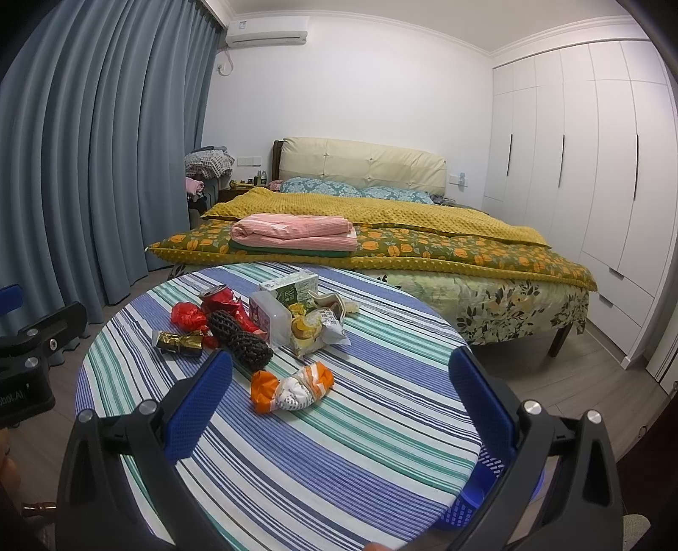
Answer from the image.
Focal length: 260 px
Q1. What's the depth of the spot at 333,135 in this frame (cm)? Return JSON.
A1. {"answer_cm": 232.6}

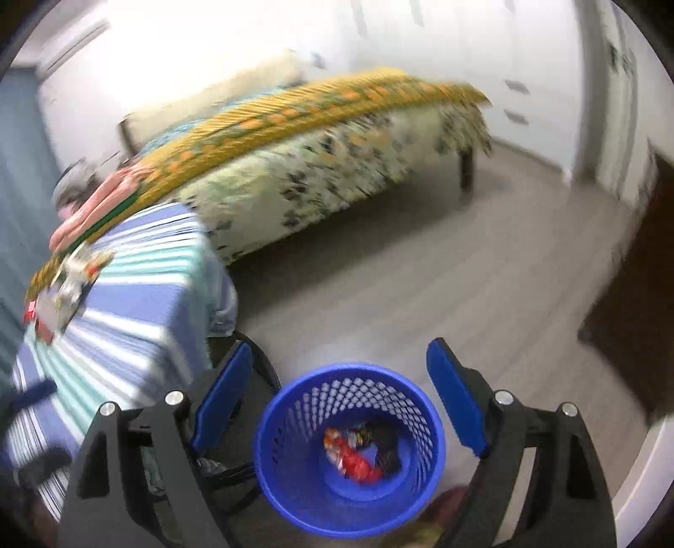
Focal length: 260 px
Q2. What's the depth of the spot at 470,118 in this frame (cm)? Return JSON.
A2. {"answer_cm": 77.7}

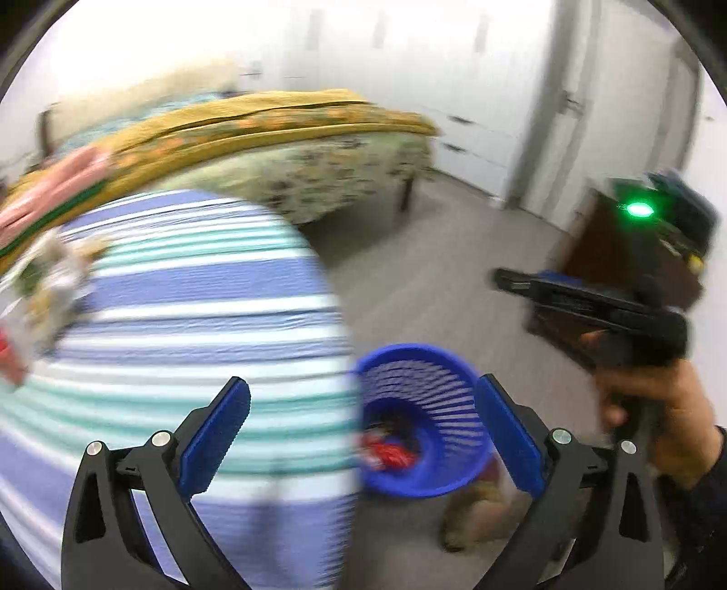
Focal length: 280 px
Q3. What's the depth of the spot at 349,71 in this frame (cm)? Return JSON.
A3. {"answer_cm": 170.8}

